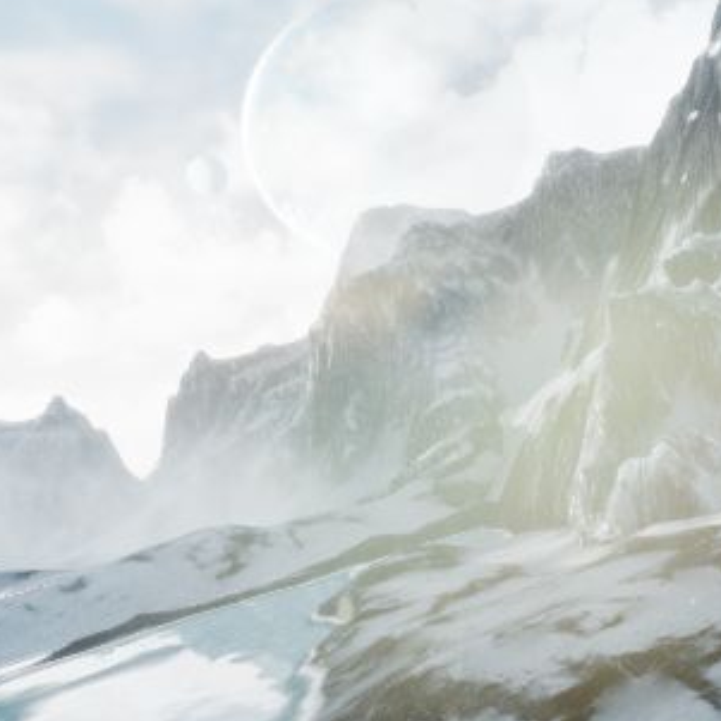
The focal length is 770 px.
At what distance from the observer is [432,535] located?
36072 millimetres

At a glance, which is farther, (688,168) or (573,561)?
(688,168)

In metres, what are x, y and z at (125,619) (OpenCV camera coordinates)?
(-9.82, 11.01, 35.48)

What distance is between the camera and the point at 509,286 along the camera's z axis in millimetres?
73110

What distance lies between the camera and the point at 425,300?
7212cm

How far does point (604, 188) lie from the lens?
7350 cm

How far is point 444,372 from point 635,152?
3385 cm

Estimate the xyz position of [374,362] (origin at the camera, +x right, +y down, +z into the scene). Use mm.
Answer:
(1764, -2, 70668)

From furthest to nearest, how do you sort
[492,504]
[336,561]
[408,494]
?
[408,494] > [492,504] > [336,561]

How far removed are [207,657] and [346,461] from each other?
138 ft

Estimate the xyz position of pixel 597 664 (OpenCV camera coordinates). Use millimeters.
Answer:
(3145, 3926, 9998)

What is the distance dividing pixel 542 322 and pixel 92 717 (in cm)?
5568

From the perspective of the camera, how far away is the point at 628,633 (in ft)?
34.6

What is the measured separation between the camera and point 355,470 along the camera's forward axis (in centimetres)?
6496

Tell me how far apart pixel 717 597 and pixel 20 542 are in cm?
8615

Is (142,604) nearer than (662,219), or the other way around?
(142,604)

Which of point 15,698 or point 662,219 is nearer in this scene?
point 15,698

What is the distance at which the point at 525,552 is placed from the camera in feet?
78.8

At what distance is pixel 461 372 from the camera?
61.2 meters

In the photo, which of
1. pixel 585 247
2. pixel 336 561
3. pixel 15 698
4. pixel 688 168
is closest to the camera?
pixel 15 698

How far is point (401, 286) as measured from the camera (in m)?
75.3

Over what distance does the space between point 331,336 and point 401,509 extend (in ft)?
107

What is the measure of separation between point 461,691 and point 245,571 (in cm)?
2918
